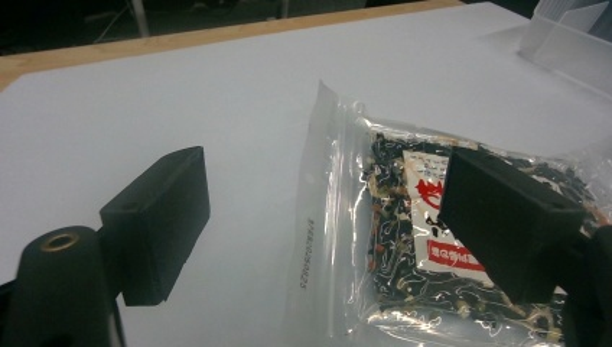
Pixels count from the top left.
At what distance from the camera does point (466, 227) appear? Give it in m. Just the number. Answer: 0.094
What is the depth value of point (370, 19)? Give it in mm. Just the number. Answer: 456
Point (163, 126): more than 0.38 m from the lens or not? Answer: No
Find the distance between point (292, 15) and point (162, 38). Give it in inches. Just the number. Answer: 74.7
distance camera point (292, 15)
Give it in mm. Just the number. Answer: 2054
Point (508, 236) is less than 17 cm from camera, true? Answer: Yes
